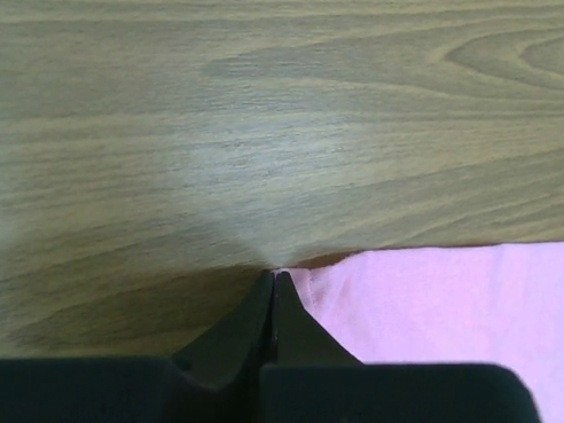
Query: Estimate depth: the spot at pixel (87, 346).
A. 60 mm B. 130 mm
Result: B.
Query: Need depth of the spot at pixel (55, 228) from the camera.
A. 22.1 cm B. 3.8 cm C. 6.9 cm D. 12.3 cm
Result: D.
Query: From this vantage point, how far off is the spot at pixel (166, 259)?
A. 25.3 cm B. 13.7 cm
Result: B.
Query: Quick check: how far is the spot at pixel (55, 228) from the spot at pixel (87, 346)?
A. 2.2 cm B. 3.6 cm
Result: B.
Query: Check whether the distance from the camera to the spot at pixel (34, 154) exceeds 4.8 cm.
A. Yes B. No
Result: A.
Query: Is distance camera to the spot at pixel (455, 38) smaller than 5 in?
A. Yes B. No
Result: B.
